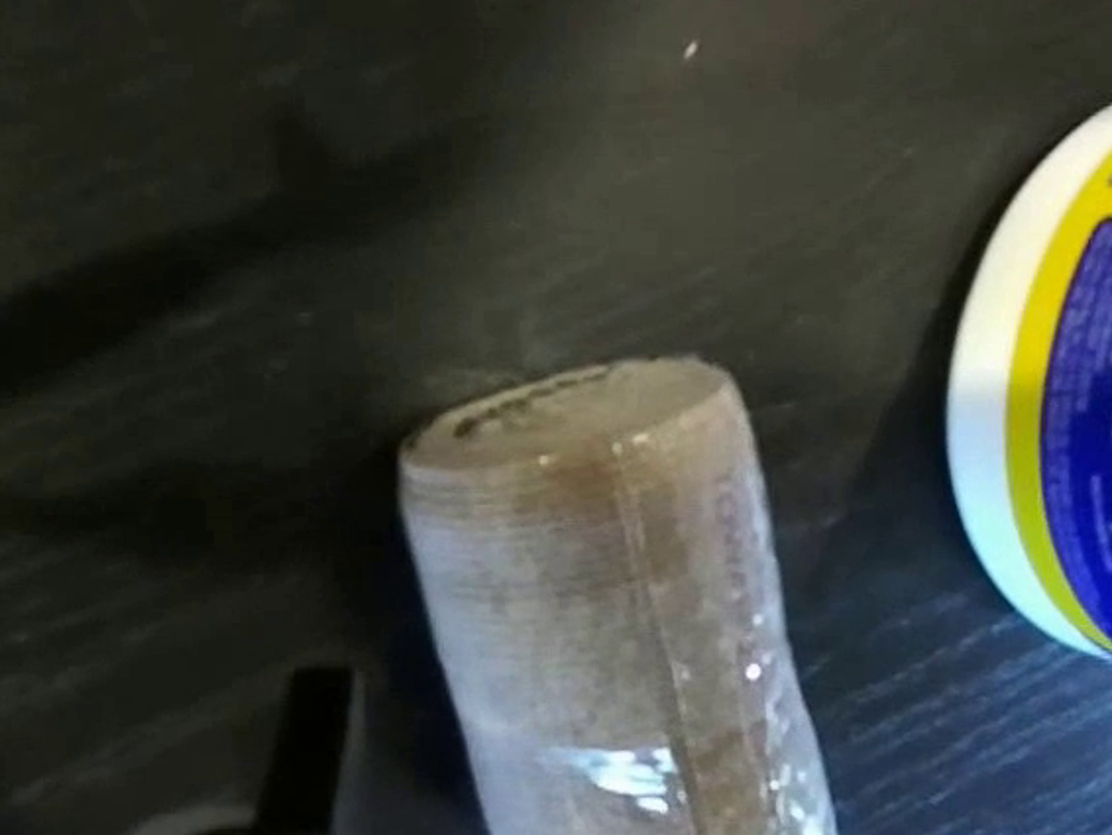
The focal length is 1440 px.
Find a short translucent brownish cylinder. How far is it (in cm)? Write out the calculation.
Location: (621, 678)
Edge pixels: (456, 711), (786, 631)
Apparent span = √((786 - 456)² + (711 - 631)²) = 340 px
Actual span ≈ 4.8 cm
Depth = focal length × actual span / apparent span = 1440 × 4.8 / 340 = 20.3 cm
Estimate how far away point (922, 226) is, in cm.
25.0
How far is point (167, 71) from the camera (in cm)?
19.7
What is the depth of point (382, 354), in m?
0.216
